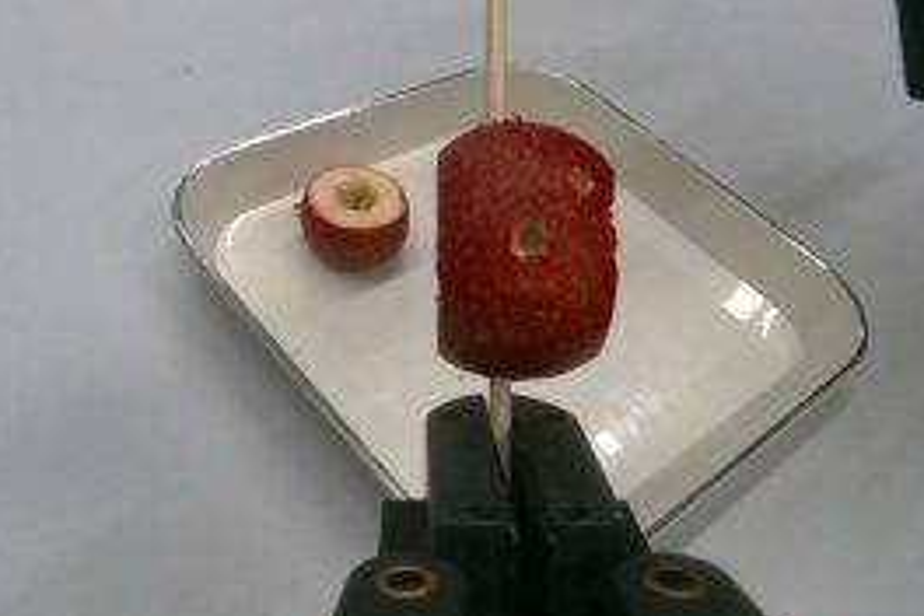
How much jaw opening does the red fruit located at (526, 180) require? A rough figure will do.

Something like 20 millimeters.

